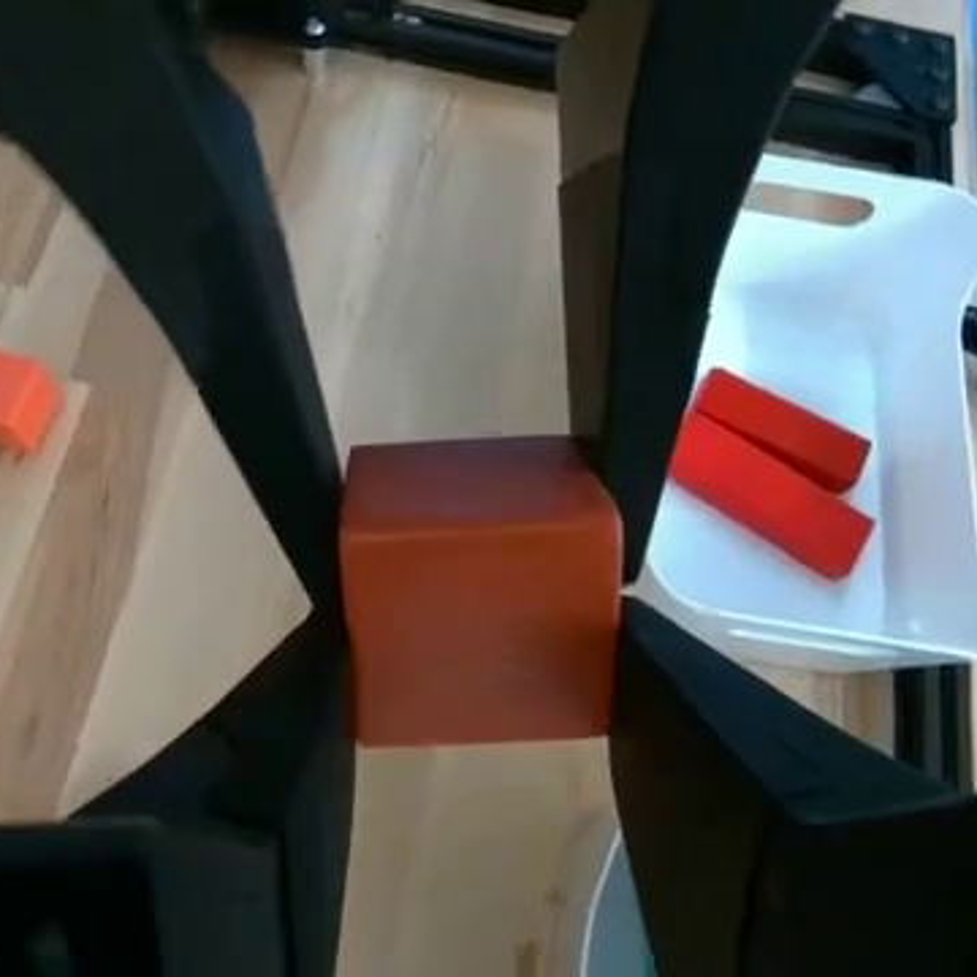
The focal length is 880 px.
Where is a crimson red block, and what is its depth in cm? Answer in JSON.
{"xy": [761, 492], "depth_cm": 38.3}
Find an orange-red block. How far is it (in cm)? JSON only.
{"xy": [476, 516], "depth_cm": 9.4}
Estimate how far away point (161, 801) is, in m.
0.061
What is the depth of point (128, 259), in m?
0.089
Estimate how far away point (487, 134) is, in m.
0.456
